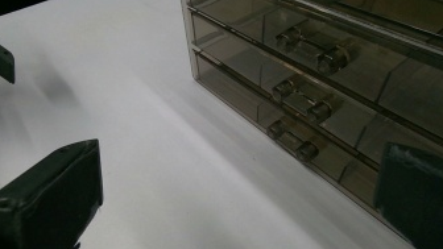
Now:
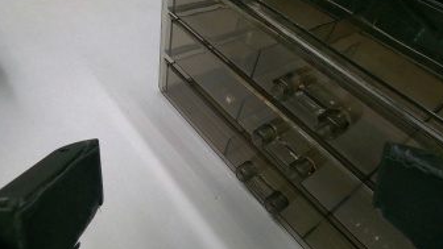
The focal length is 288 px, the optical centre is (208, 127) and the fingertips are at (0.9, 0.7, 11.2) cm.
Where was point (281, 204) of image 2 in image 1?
[311, 152]
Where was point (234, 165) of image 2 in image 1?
[265, 128]
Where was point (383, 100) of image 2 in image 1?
[378, 31]
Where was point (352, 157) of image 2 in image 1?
[357, 88]
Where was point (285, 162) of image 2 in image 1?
[302, 109]
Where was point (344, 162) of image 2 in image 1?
[351, 94]
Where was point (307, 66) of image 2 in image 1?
[304, 18]
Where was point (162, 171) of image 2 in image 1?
[204, 143]
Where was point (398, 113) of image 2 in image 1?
[395, 40]
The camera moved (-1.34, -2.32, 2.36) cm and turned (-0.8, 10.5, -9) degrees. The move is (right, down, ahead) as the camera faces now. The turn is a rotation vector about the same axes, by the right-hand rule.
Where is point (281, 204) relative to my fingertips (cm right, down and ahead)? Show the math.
Same point in image 1: (311, 152)
Lens distortion: small
With the camera's turn undone = (311, 152) rotated by (0.8, -10.5, 9) degrees = (250, 158)
Disparity in y = 158 − 204 = -46 px
Pixels from centre = 158 − 127 = 31 px
Depth = (focal length × move down − pixels from centre × move ahead) / disparity = (288 × (-2.32) − 31 × 2.36) / (-46) = (-668.16 − 73.16) / (-46) = -741.32 / (-46) = 16.1 cm
Right of the camera = (x − centre x) × depth / focal length = (281 − 208) × 16.1 / 288 = 4.1 cm
Down from the camera = (y − centre y) × depth / focal length = (204 − 127) × 16.1 / 288 = 4.3 cm
Offset = (right, down, depth) − fingertips = (4.1, 4.3, 16.1) − (0.9, 0.7, 11.2) = (3.2, 3.6, 4.9) cm
Between the fingers? no
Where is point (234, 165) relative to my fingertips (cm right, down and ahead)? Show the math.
Same point in image 1: (265, 128)
Lens distortion: small
With the camera's turn undone = (265, 128) rotated by (0.8, -10.5, 9) degrees = (211, 129)
Disparity in y = 129 − 165 = -36 px
Pixels from centre = 129 − 127 = 2 px
Depth = (focal length × move down − pixels from centre × move ahead) / disparity = (288 × (-2.32) − 2 × 2.36) / (-36) = (-668.16 − 4.72) / (-36) = -672.88 / (-36) = 18.7 cm
Right of the camera = (x − centre x) × depth / focal length = (234 − 208) × 18.7 / 288 = 1.7 cm
Down from the camera = (y − centre y) × depth / focal length = (165 − 127) × 18.7 / 288 = 2.5 cm
Offset = (right, down, depth) − fingertips = (1.7, 2.5, 18.7) − (0.9, 0.7, 11.2) = (0.8, 1.8, 7.5) cm
Between the fingers? no
